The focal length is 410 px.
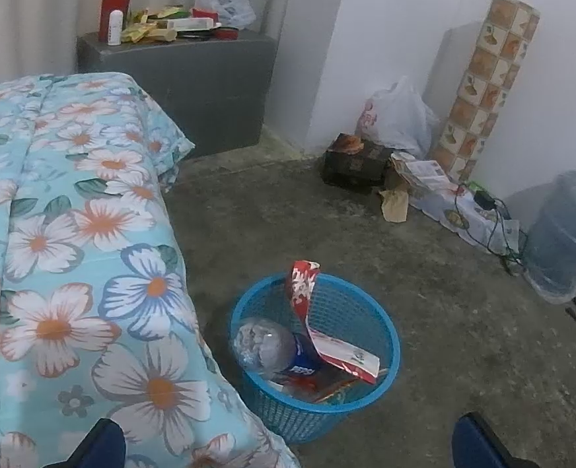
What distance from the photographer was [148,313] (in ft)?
0.733

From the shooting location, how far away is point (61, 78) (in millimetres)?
521

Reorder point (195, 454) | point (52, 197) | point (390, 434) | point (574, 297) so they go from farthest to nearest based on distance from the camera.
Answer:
point (574, 297), point (390, 434), point (52, 197), point (195, 454)

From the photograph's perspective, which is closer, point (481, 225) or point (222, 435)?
point (222, 435)

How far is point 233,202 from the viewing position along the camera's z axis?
3.819 feet

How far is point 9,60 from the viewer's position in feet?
2.996

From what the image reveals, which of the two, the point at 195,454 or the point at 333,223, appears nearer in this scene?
the point at 195,454

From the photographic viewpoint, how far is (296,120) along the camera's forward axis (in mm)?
1432

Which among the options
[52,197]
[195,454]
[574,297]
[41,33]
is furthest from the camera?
[574,297]

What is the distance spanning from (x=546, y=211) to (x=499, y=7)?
2.259 feet

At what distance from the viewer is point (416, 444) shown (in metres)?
0.679

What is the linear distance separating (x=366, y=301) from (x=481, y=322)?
1.711 ft

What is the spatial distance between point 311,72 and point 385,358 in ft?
3.431

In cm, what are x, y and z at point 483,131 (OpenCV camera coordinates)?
(68.0, -38.7, 129.7)

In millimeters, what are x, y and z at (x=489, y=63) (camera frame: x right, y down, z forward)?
(649, -591, 1141)

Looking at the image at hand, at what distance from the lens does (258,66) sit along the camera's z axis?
1.236 metres

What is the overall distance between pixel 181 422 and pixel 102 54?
1.033 m

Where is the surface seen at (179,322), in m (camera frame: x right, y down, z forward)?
(-0.064, 0.050, 0.228)

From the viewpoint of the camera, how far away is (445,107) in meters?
1.535

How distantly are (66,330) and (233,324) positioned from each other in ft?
1.229

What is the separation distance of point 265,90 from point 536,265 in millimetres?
1062

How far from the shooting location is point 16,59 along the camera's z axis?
3.040ft

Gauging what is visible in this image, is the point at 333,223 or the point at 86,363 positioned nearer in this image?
the point at 86,363
